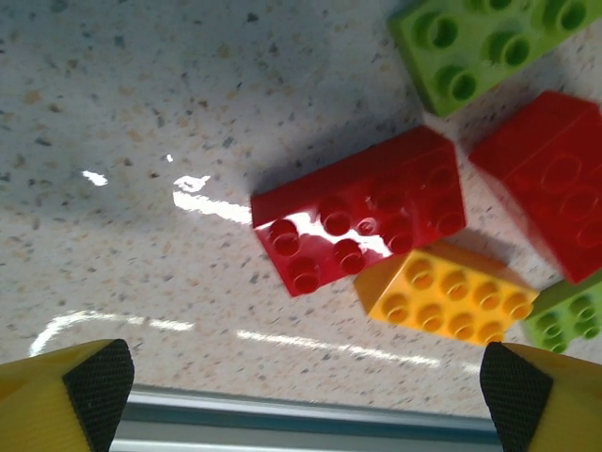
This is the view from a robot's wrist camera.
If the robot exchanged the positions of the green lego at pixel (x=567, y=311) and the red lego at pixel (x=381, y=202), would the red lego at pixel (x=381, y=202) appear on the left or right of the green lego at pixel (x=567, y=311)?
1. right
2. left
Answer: 1.
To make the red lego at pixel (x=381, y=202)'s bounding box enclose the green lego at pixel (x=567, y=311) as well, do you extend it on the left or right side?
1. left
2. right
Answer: 2.
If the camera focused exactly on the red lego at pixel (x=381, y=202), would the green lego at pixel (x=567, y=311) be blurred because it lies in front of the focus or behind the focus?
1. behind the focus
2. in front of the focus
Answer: 1.
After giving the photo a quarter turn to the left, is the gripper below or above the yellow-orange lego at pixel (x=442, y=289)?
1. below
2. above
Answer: 1.
